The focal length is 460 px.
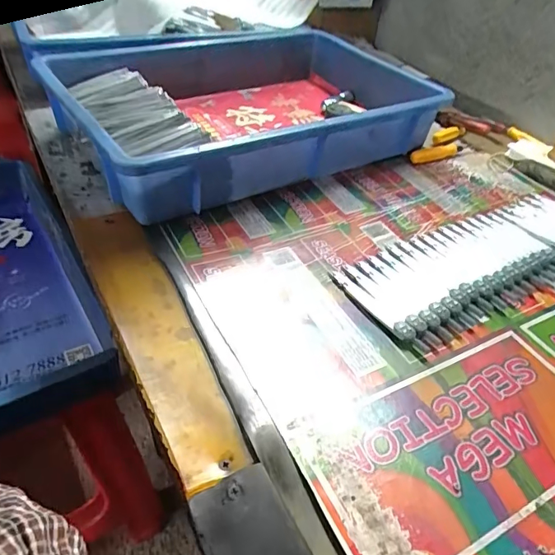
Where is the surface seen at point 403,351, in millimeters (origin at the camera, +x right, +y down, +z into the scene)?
(99, 58, 362)

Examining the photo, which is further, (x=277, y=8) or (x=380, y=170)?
(x=277, y=8)

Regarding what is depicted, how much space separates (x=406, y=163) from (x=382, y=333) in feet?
0.957

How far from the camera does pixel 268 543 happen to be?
24.6 cm

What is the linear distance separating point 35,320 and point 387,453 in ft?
1.441

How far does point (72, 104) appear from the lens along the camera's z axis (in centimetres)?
46.0

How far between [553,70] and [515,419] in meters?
0.506

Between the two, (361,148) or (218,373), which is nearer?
(218,373)

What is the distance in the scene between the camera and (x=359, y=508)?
26.9 centimetres

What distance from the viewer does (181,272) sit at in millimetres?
401

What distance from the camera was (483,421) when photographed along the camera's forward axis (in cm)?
32.4

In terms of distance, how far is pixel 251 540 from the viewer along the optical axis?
24.8cm

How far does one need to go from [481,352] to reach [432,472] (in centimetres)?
11.9

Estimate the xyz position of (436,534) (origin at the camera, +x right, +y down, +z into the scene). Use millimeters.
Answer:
(92, 147, 266)

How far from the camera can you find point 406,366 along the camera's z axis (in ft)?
1.158

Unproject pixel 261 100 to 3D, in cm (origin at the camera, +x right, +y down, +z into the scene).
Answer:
(-2.4, -26.3, 68.8)

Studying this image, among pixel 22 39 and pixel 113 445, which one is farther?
pixel 113 445

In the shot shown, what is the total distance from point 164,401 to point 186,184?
203mm

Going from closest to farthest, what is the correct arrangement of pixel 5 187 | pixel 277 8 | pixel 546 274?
pixel 546 274
pixel 5 187
pixel 277 8

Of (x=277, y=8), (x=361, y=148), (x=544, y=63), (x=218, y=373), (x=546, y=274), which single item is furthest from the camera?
(x=277, y=8)

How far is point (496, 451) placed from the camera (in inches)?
12.09

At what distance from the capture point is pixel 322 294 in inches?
15.71

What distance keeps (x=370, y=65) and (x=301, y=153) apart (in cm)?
30.6
